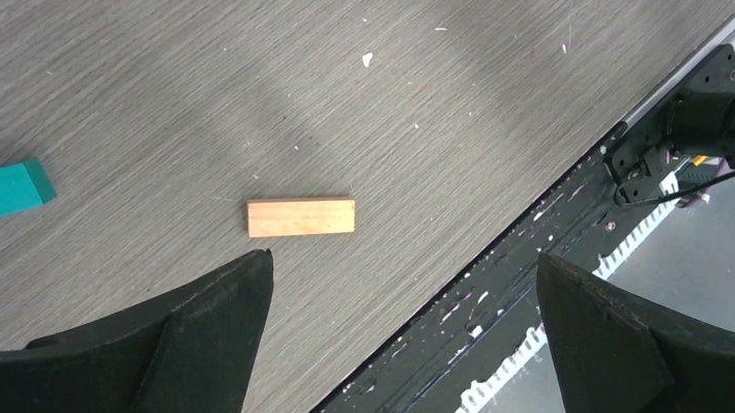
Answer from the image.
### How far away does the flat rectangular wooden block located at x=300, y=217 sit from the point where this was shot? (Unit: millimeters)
315 millimeters

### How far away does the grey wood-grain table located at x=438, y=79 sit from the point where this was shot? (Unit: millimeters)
354 millimeters

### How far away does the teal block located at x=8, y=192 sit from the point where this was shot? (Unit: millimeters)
238 millimeters

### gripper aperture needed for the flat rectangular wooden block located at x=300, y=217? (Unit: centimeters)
2.7 centimeters

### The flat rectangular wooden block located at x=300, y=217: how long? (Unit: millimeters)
75 millimeters

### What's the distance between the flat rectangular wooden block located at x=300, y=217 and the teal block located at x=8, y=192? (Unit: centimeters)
16.0 centimeters

